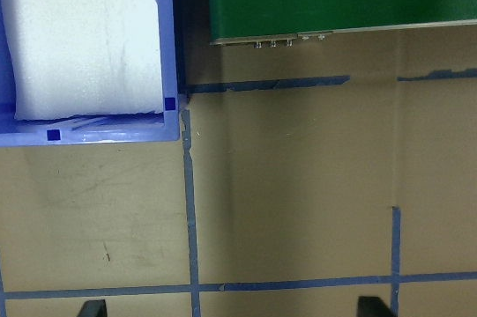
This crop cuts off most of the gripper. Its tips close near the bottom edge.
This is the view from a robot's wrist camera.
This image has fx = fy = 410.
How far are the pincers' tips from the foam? 14.1 in.
